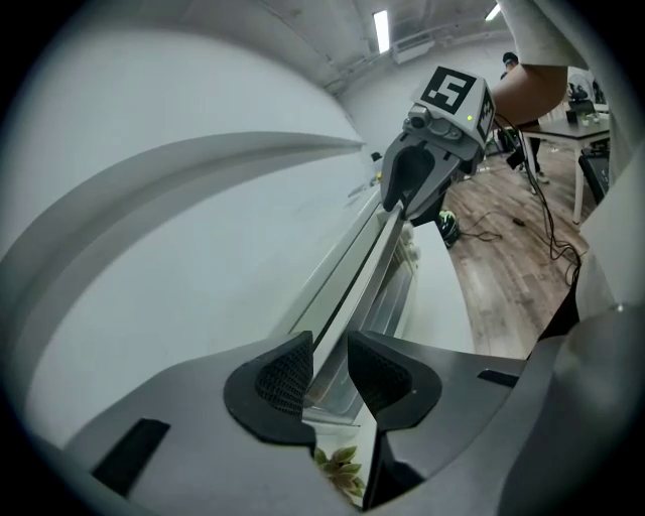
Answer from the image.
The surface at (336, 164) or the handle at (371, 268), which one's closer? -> handle at (371, 268)
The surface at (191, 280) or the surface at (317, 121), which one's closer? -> surface at (191, 280)
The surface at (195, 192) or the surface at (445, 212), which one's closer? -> surface at (195, 192)
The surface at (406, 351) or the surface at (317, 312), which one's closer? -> surface at (406, 351)
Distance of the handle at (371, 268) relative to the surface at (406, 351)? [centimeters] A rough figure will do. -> 8
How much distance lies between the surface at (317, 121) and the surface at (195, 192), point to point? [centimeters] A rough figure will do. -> 135
